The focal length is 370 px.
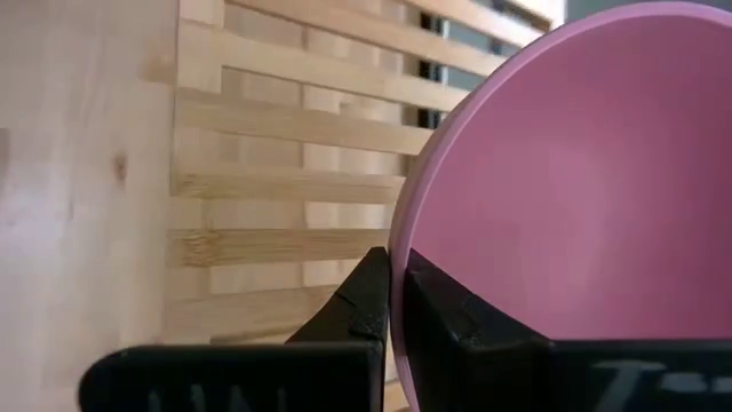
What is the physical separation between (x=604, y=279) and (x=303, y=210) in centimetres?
12.8

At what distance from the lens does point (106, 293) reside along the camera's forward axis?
0.887 feet

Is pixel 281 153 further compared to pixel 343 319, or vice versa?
pixel 281 153

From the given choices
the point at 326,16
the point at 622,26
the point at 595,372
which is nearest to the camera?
the point at 595,372

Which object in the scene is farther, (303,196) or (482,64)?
(482,64)

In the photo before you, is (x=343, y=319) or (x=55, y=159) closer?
(x=343, y=319)

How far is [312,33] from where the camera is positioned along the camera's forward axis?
170 millimetres

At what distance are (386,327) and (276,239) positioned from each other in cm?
10.8

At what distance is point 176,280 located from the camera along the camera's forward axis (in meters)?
0.143

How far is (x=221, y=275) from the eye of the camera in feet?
0.498

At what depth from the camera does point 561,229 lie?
142 millimetres

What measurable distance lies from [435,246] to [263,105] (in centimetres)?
9.4

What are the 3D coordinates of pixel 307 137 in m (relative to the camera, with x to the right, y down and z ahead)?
(-0.026, -0.031, 0.168)

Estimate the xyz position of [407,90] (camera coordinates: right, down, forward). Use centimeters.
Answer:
(2.2, -6.2, 19.7)

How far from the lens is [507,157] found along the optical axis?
12.5 cm

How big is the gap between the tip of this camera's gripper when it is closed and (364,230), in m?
0.078

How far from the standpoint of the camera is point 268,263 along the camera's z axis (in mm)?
162

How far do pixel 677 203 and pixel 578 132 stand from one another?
0.051 metres

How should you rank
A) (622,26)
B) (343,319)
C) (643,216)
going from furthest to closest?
(643,216), (622,26), (343,319)

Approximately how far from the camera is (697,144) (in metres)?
0.130

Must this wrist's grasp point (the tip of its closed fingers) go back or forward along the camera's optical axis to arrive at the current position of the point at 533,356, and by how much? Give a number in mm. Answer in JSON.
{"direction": "back", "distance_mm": 68}

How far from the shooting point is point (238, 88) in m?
0.153

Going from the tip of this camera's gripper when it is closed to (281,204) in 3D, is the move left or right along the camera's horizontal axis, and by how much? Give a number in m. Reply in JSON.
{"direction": "left", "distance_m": 0.047}

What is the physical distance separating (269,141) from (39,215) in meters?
0.204

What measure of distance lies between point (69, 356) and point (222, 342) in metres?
0.191

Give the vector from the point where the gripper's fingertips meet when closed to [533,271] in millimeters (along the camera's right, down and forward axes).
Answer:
(54, 6, 33)

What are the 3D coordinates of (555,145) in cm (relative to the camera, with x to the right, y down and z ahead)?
(6.7, -2.2, 13.0)
